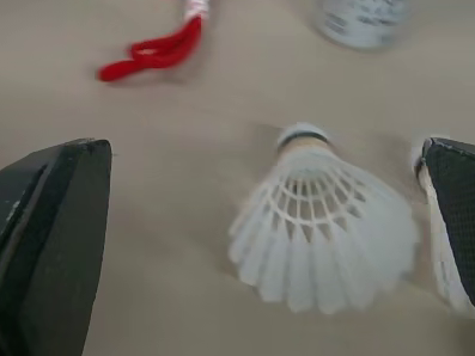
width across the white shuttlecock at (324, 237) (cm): 6.5
